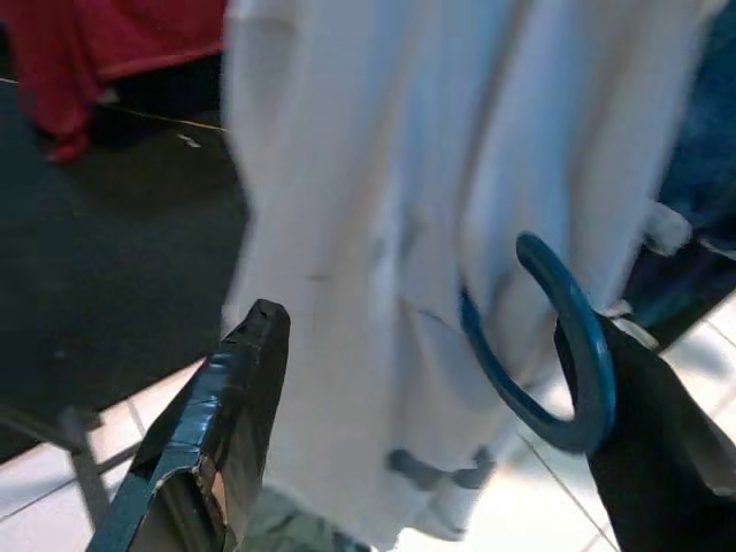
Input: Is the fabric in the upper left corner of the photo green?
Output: No, it is red.
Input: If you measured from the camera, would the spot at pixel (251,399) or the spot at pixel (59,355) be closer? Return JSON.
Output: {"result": "spot at pixel (251,399)"}
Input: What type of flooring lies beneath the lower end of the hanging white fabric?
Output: Light-coloured tiles
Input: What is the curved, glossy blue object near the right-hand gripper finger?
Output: A hook
